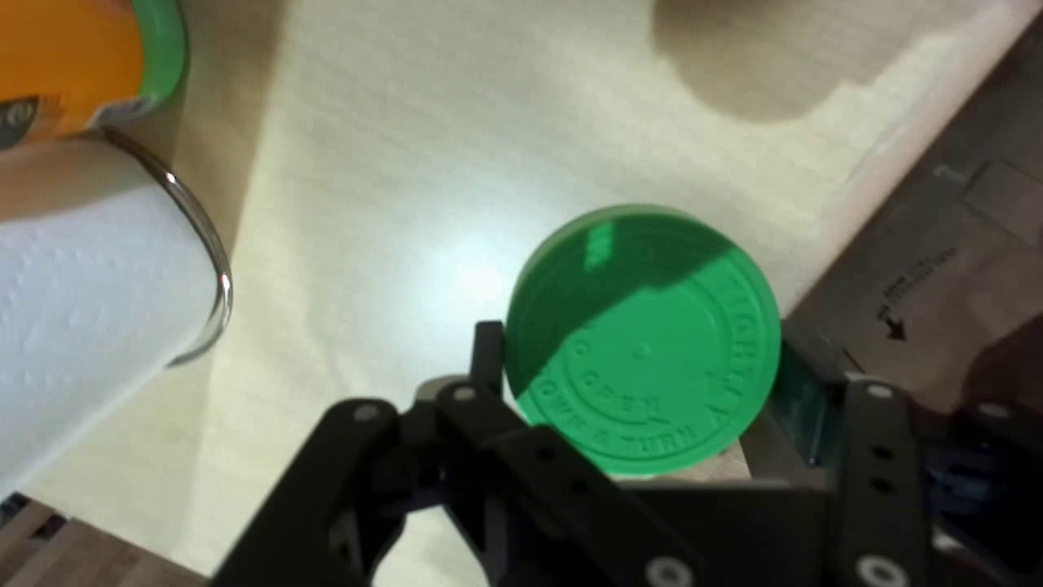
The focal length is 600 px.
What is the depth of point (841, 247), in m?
0.270
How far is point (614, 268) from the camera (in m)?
0.148
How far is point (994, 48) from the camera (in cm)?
22.4
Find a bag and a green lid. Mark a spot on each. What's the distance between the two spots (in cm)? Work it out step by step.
Bag: pixel (913, 302), depth ≈ 27.1 cm
Green lid: pixel (652, 342), depth ≈ 15.3 cm
Offset in the image plane ≈ 14.3 cm
Depth offset = 27.1 − 15.3 = 11.8 cm
Straight-line distance = √(offset in the image plane² + depth offset²) = √(14.3² + 11.8²) = 18.5 cm
